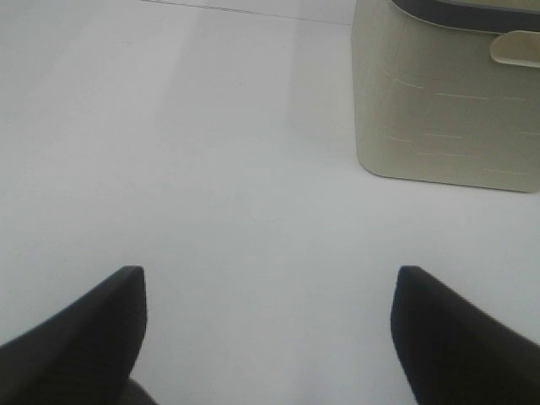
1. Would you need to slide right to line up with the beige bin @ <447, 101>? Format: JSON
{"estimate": true}
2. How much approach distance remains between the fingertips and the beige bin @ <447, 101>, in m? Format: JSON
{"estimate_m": 0.278}
